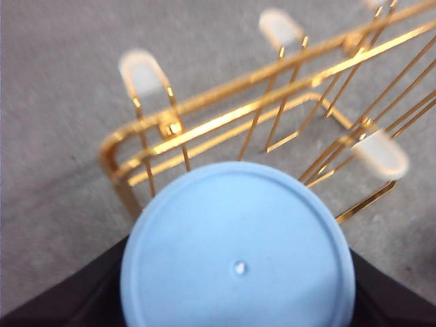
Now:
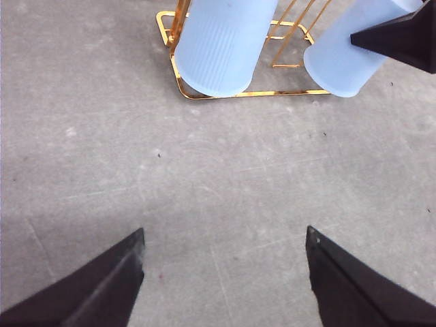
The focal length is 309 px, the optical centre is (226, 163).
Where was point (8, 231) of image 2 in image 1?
out of view
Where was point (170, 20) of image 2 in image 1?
[143, 187]
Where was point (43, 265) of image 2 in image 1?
out of view
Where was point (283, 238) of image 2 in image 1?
out of view
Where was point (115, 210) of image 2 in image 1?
out of view
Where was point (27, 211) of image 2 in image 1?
out of view
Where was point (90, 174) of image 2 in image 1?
out of view
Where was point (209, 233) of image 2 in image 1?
out of view
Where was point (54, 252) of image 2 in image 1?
out of view
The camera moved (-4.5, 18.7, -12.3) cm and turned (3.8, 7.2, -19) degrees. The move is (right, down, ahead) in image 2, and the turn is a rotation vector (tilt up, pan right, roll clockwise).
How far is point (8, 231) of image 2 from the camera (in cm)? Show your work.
Match in image 1: out of view, so can't triangulate
Depth ≈ 23.1 cm
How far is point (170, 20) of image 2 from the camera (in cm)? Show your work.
Match in image 1: (143, 187)
Lens distortion: small
With the camera's turn undone = (143, 187) rotated by (-3.8, -7.2, 19) degrees = (93, 172)
Parallax in y = 172 − 20 = 152 px
Pixels from centre = 172 − 163 = 9 px
Depth = (focal length × move down − pixels from centre × move ahead) ÷ parallax = (309 × 18.7 − 9 × (-12.3)) ÷ 152 = (5778.3 − (-110.7)) ÷ 152 = 5889 ÷ 152 = 38.7 cm
